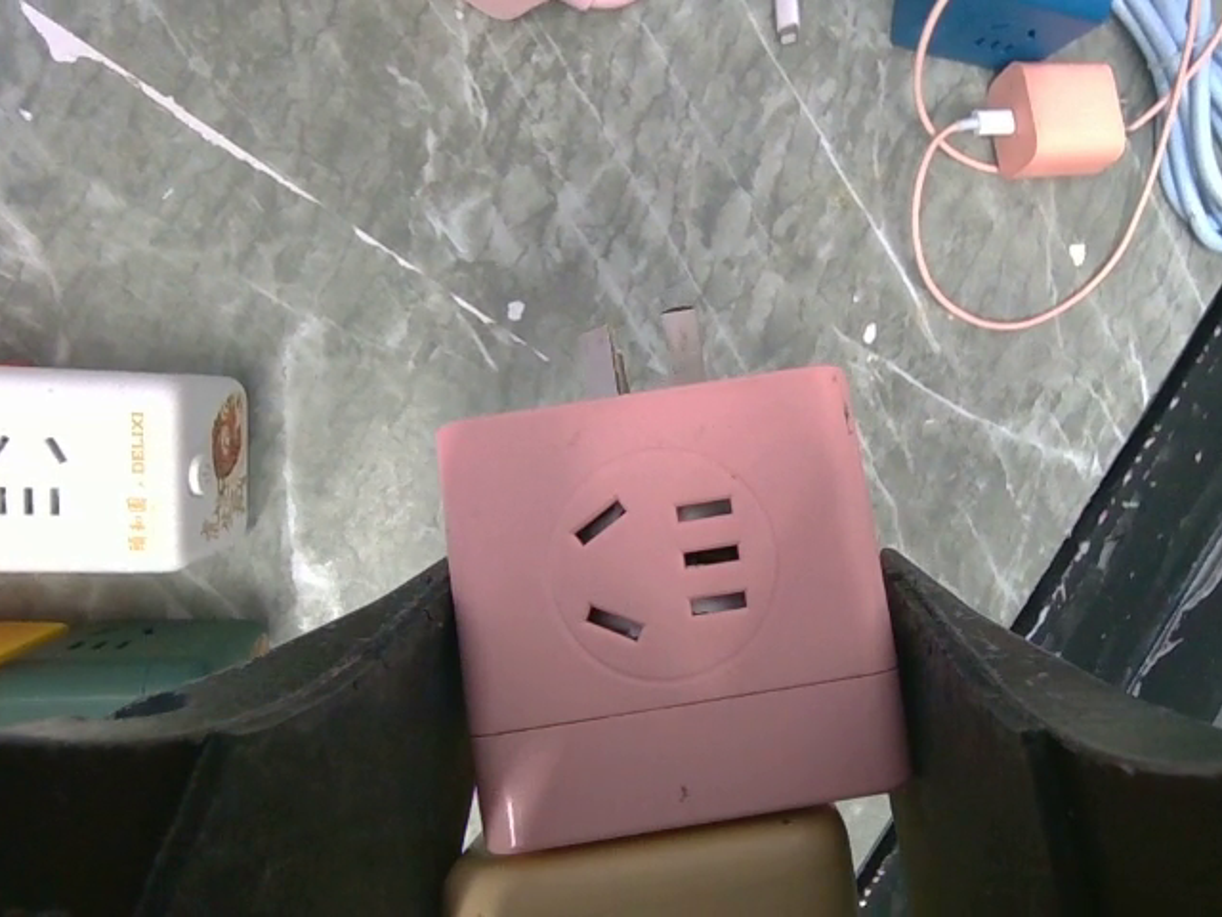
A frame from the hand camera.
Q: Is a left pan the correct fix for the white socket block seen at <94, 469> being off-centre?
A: yes
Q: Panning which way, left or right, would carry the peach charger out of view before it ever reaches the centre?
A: left
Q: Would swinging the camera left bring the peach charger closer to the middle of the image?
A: no
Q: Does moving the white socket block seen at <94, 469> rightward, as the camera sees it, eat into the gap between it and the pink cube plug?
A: yes
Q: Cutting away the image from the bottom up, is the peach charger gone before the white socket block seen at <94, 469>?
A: no
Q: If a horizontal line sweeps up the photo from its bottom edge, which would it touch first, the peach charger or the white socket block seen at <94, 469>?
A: the white socket block
